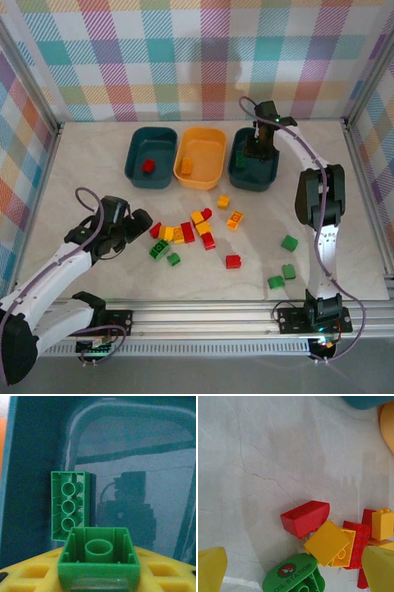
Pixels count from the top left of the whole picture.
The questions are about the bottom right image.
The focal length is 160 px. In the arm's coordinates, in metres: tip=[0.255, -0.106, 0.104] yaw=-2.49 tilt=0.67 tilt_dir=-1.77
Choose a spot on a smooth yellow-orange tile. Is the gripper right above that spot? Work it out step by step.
Smooth yellow-orange tile: pixel (327, 542)
Going straight down, the gripper lands at: (250, 526)
Offset right in the image ≈ 0.068 m
Offset up in the image ≈ -0.017 m
Image right, in the arm's axes = (cos(yaw), sin(yaw)) = (cos(-2.49), sin(-2.49)) = (-0.795, -0.606)
Image up, in the arm's axes = (-sin(yaw), cos(yaw)) = (0.606, -0.795)
Move = offset right × image right + offset up × image up = 0.068 × (-0.795, -0.606) + (-0.017) × (0.606, -0.795) = (-0.064, -0.028) m
Target = tip + move = (0.255, -0.106) + (-0.064, -0.028) = (0.191, -0.134) m
Length of the move = √((-0.064)² + (-0.028)²) = 0.070 m
Lined up (within 0.02 m)? 0.070 ≥ 0.02, so no
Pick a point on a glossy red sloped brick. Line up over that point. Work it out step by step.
Glossy red sloped brick: pixel (305, 518)
Going straight down, the gripper lands at: (250, 526)
Offset right in the image ≈ 0.046 m
Offset up in the image ≈ 0.009 m
Image right, in the arm's axes = (cos(yaw), sin(yaw)) = (cos(-2.49), sin(-2.49)) = (-0.795, -0.606)
Image up, in the arm's axes = (-sin(yaw), cos(yaw)) = (0.606, -0.795)
Move = offset right × image right + offset up × image up = 0.046 × (-0.795, -0.606) + 0.009 × (0.606, -0.795) = (-0.031, -0.035) m
Target = tip + move = (0.255, -0.106) + (-0.031, -0.035) = (0.224, -0.141) m
Length of the move = √((-0.031)² + (-0.035)²) = 0.047 m
Lined up before moving (within 0.02 m)? 0.047 ≥ 0.02, so no
